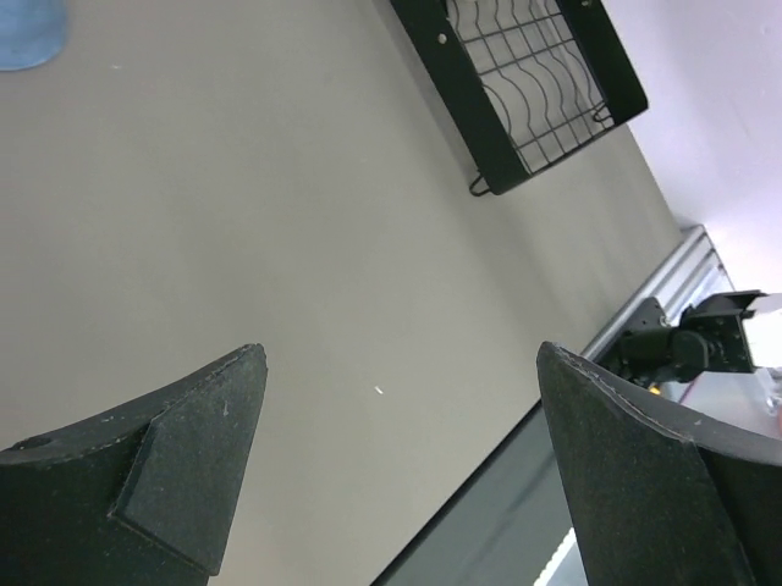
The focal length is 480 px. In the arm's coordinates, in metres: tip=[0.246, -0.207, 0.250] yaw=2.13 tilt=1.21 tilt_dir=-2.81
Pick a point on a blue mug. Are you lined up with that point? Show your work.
Blue mug: at (33, 25)
Spot straight below the gripper: (238, 396)
Error right in the picture ≈ -0.152 m
Error up in the picture ≈ 0.218 m
Picture right, in the arm's axes = (cos(yaw), sin(yaw)) = (cos(2.13), sin(2.13)) = (-0.531, 0.848)
Picture up, in the arm's axes = (-sin(yaw), cos(yaw)) = (-0.848, -0.531)
Move = error right × picture right + error up × picture up = -0.152 × (-0.531, 0.848) + 0.218 × (-0.848, -0.531) = (-0.104, -0.245) m
Target = tip + move = (0.246, -0.207) + (-0.104, -0.245) = (0.142, -0.452) m
Distance to move = √((-0.104)² + (-0.245)²) = 0.266 m
Lined up (within 0.02 m)? 0.266 ≥ 0.02, so no
